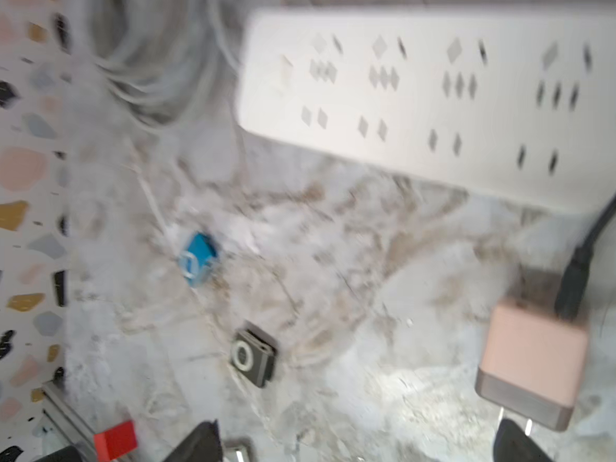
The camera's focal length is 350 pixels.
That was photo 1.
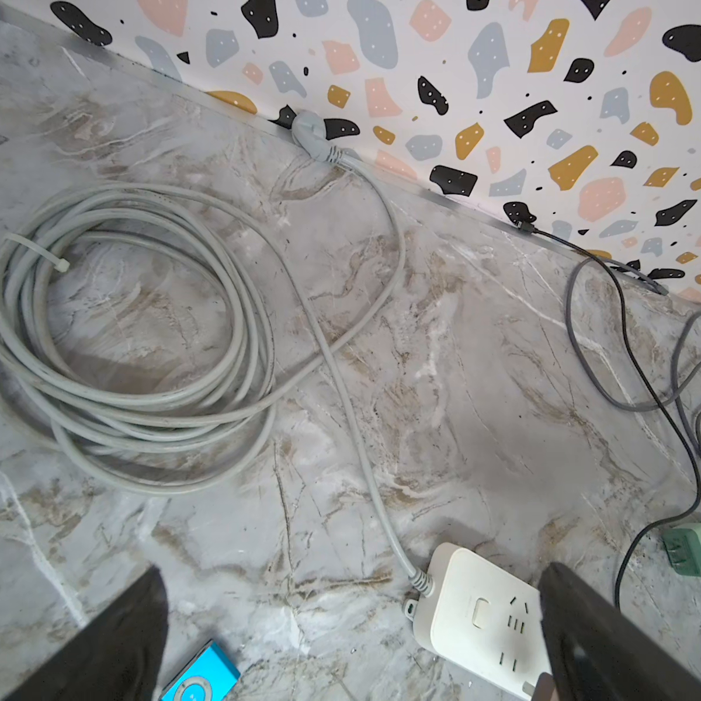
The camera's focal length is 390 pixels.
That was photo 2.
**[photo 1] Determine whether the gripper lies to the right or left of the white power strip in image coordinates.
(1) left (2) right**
1

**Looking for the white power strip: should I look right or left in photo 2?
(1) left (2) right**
2

